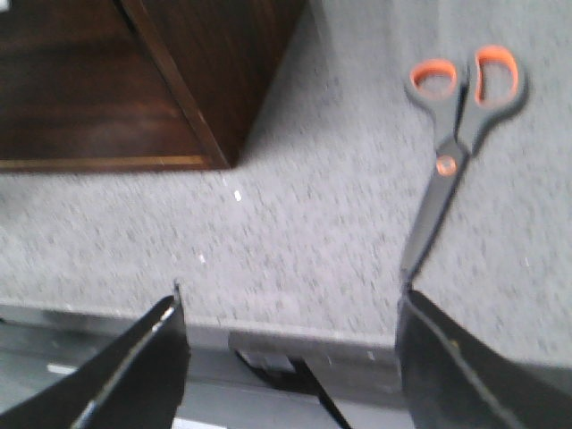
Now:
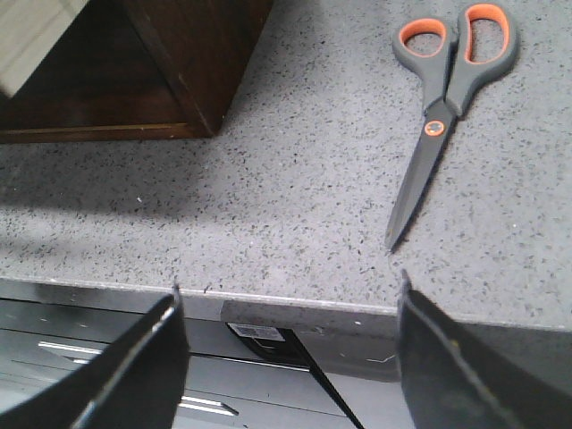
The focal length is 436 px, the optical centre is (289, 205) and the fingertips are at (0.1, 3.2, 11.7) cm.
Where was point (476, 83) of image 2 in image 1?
[486, 122]
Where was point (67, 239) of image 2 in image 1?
[85, 267]
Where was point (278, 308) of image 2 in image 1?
[292, 340]
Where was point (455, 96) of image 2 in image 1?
[466, 135]
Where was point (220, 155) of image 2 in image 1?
[236, 188]
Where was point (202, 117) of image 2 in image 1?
[219, 150]
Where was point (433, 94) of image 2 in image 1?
[444, 132]
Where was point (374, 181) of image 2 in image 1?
[386, 216]
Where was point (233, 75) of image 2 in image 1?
[249, 112]
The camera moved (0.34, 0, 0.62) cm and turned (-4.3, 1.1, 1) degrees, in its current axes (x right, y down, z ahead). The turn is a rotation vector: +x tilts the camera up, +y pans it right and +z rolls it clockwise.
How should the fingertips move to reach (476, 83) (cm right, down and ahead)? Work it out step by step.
Match in image 1: (486, 122)
Lens distortion: small
Corrected for the turn = (486, 122) rotated by (4.3, -1.1, -1) degrees = (478, 85)
Shift in x = 478 − 476 = 2 px, too small to triangulate
Depth by eye ≈ 26.5 cm
Right of the camera = (x − centre x) × depth / focal length = (476 − 289) × 26.5 / 436 = 11.4 cm
Down from the camera = (y − centre y) × depth / focal length = (83 − 205) × 26.5 / 436 = -7.4 cm
From the fingertips = (right, down, depth) − fingertips = (11.4, -7.4, 26.5) − (0.1, 3.2, 11.7) = (11.3, -10.6, 14.8) cm
Between the fingers? no
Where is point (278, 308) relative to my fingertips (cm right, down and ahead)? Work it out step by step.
Match in image 1: (292, 340)
Lens distortion: small
Corrected for the turn = (292, 340) rotated by (4.3, -1.1, -1) degrees = (286, 305)
Shift in x = 286 − 278 = 8 px, too small to triangulate
Depth by eye ≈ 23.1 cm
Right of the camera = (x − centre x) × depth / focal length = (278 − 289) × 23.1 / 436 = -0.6 cm
Down from the camera = (y − centre y) × depth / focal length = (308 − 205) × 23.1 / 436 = 5.5 cm
From the fingertips = (right, down, depth) − fingertips = (-0.6, 5.5, 23.1) − (0.1, 3.2, 11.7) = (-0.7, 2.3, 11.4) cm
Between the fingers? no
